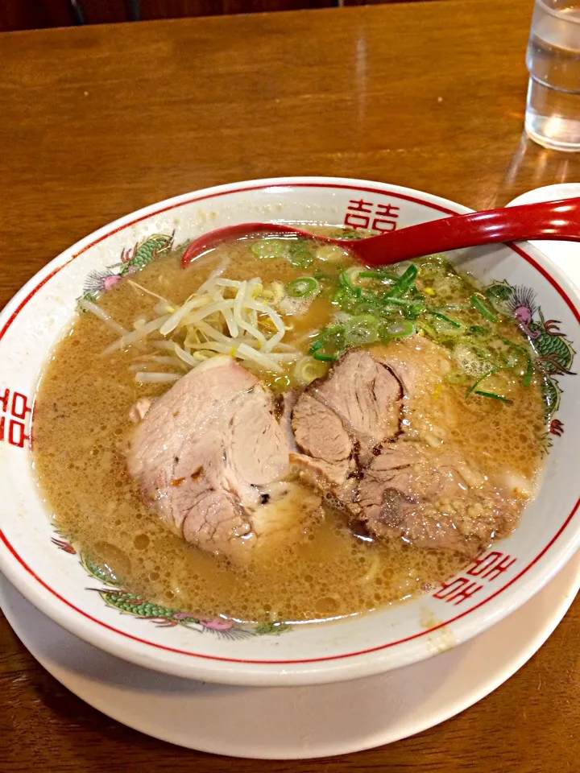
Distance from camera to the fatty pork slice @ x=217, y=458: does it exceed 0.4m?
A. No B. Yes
A
